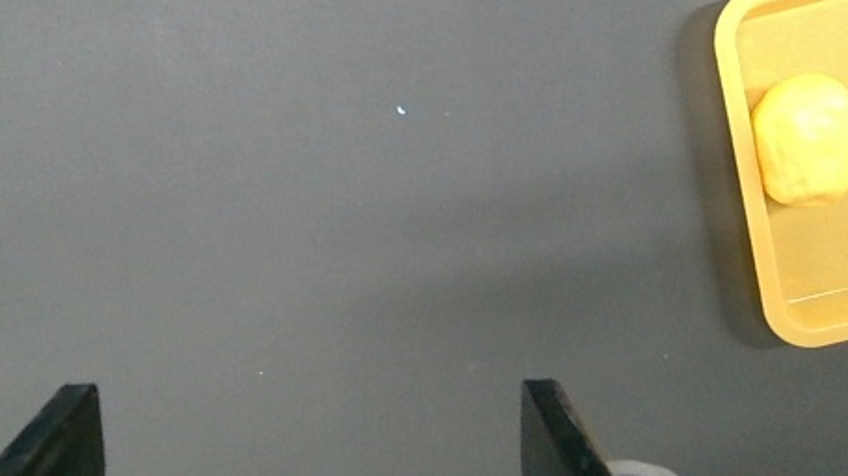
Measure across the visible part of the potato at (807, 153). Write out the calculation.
True size ≈ 8.5 cm
Endpoints: (795, 77), (816, 201)
Apparent size = √((816 − 795)² + (201 − 77)²) = 126 px
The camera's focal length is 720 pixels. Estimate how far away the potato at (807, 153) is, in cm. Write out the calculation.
Distance from the camera = focal length × true size / apparent size = 720 × 8.5 / 126 = 48.6 cm
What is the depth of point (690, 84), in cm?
51.5
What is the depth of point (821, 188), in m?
0.479
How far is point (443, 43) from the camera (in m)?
0.513
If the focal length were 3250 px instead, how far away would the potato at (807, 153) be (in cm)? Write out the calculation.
Distance from the camera = focal length × true size / apparent size = 3250 × 8.5 / 126 = 219.2 cm
